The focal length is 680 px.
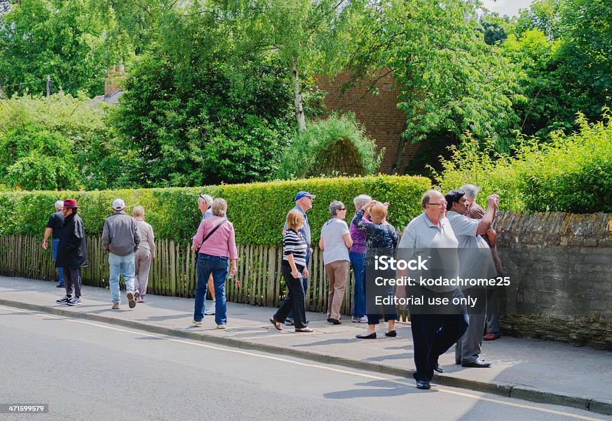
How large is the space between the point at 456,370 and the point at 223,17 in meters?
17.5

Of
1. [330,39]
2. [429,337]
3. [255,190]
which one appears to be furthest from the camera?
[330,39]

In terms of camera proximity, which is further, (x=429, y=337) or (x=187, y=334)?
(x=187, y=334)

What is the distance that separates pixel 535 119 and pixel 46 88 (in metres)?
35.1

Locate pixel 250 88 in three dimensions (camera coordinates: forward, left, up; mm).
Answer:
(21953, 1773, 3928)

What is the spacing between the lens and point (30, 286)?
17.3 metres

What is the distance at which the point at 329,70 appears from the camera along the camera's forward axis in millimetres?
21953

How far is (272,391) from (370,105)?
20.7 m

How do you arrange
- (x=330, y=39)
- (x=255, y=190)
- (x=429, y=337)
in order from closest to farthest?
1. (x=429, y=337)
2. (x=255, y=190)
3. (x=330, y=39)

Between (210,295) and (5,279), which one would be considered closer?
(210,295)

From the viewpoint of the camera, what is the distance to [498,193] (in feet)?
33.4

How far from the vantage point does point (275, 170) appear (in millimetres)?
21625

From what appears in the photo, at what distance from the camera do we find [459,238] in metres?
7.71

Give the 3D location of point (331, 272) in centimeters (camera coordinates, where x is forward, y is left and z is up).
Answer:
(1091, -41, -99)

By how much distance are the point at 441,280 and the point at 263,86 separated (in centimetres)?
1689

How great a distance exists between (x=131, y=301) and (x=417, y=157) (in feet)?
53.5

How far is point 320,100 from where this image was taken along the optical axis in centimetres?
2494

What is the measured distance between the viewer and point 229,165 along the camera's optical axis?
21672 millimetres

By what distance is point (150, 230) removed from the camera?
13883 millimetres

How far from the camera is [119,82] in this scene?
25297 mm

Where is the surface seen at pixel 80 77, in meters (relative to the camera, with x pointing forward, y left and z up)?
(52.25, 17.22, 10.17)

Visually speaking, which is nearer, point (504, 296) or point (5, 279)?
point (504, 296)

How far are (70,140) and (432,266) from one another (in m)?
24.5
